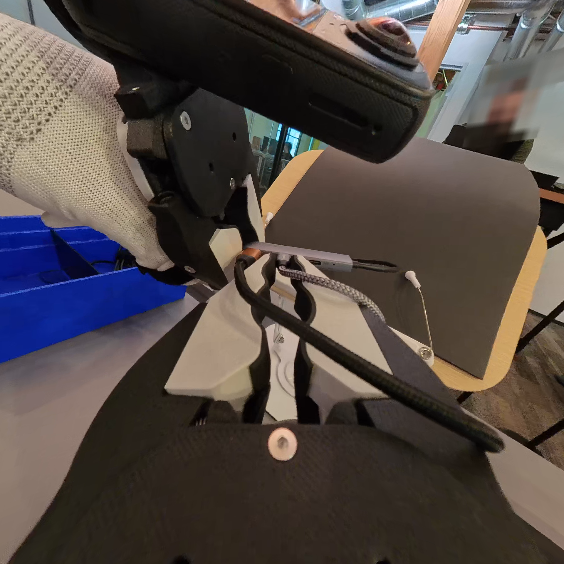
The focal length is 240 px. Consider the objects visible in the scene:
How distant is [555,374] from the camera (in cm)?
214.4

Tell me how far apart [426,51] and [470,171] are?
2.443 m

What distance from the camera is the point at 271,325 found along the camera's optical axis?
18.51 inches

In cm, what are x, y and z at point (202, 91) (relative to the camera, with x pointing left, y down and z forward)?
(3.2, -7.6, 9.4)

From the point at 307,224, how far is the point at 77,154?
0.255 m

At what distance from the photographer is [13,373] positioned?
0.908 ft

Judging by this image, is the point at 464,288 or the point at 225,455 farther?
the point at 464,288

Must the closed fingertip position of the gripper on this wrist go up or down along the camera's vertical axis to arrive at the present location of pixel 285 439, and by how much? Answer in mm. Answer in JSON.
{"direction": "down", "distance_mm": 49}

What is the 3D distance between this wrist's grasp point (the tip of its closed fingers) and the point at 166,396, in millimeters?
105

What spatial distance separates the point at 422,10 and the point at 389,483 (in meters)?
3.952

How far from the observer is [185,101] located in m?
0.086

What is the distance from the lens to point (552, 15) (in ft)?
6.467

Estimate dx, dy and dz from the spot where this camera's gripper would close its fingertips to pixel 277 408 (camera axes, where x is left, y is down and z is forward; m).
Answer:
(0.006, 0.189, 0.173)

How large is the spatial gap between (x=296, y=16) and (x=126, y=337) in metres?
0.413

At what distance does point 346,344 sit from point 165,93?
4.10 inches

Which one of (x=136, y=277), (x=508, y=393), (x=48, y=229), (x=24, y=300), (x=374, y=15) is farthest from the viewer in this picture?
(x=374, y=15)

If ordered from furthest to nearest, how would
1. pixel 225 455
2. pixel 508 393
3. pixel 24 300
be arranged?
1. pixel 508 393
2. pixel 24 300
3. pixel 225 455

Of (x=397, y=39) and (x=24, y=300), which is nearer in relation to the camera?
(x=397, y=39)

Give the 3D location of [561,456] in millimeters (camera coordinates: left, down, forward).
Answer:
(-1590, 994, 1347)

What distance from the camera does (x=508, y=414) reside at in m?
1.524

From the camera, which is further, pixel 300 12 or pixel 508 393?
pixel 508 393

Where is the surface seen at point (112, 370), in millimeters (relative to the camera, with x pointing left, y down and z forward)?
(223, 117, 311)

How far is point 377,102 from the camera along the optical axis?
2.67 inches

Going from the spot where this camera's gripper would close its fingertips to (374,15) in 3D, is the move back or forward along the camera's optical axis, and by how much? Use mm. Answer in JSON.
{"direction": "forward", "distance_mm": 2445}

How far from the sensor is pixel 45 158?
8.7 cm

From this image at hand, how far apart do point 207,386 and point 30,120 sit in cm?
11.0

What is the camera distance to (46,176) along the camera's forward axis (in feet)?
0.296
